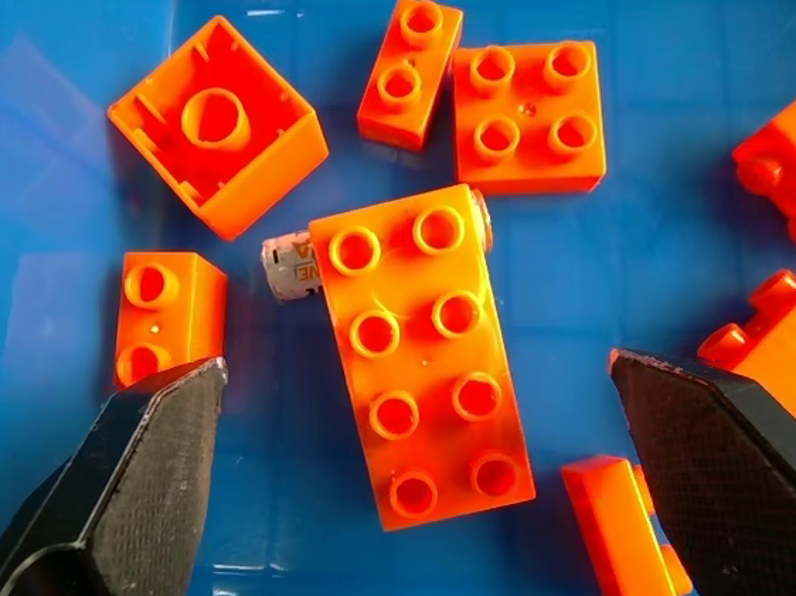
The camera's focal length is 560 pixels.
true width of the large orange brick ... 29 mm.
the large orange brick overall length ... 59 mm.
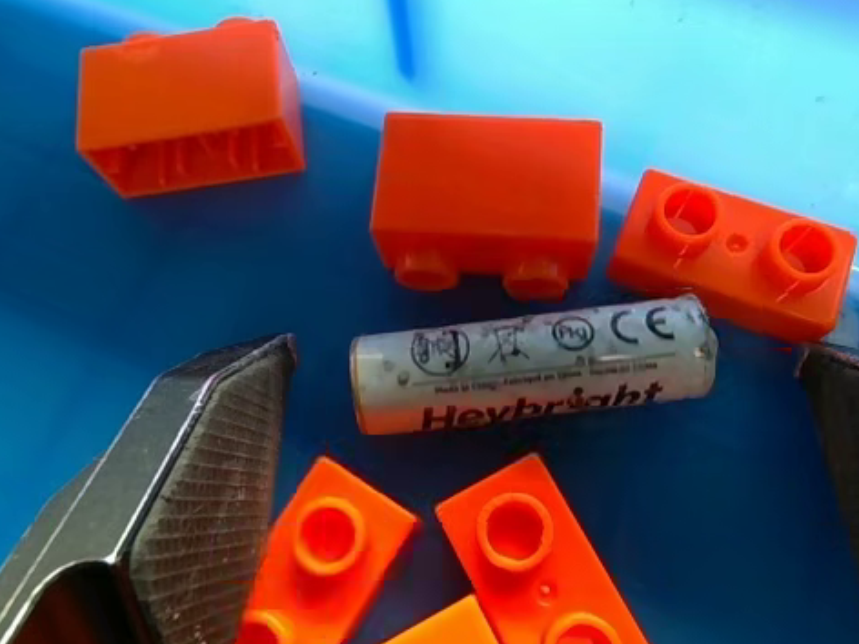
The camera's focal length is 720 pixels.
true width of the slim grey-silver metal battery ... 14 mm.
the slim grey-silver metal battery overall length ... 52 mm.
